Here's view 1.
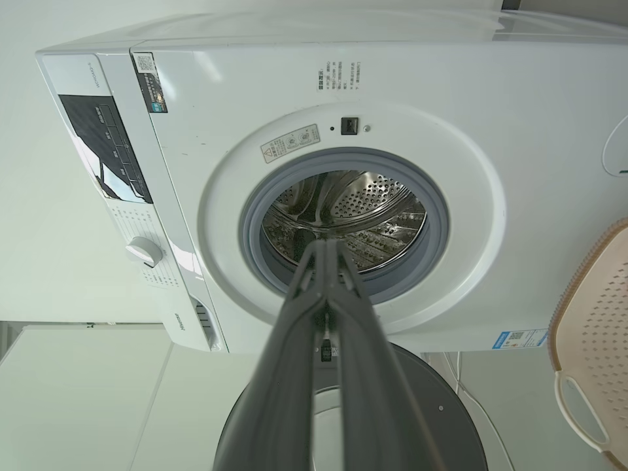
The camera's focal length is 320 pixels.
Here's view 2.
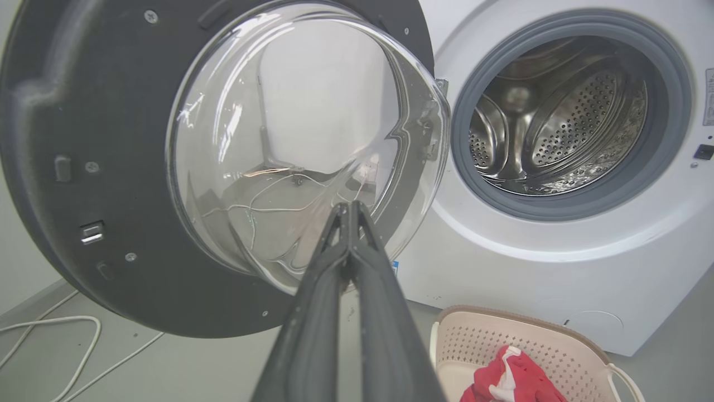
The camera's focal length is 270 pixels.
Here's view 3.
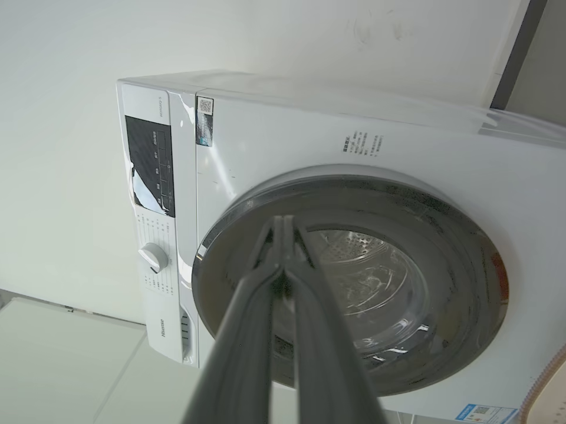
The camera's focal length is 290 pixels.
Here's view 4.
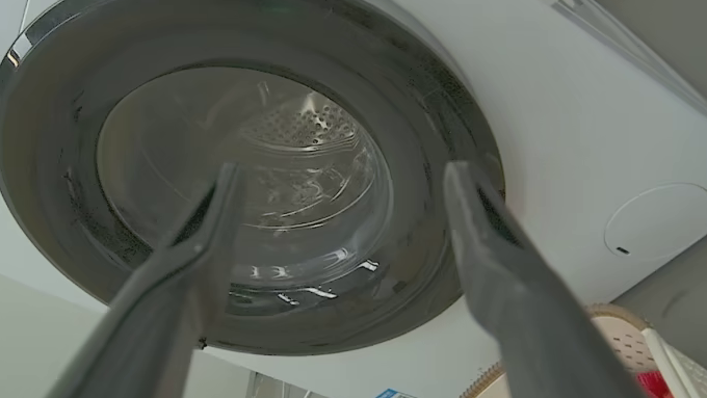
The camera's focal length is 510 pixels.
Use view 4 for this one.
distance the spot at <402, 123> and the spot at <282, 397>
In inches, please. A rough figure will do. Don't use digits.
Forty-nine inches
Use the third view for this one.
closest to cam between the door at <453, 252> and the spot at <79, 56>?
The door at <453, 252>
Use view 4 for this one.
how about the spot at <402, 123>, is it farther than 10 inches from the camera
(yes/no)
Yes
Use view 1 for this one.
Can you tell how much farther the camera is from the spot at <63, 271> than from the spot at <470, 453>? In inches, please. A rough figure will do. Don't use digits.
Thirty-one inches
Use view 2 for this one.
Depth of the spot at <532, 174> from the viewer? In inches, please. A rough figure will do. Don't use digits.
Thirty-three inches
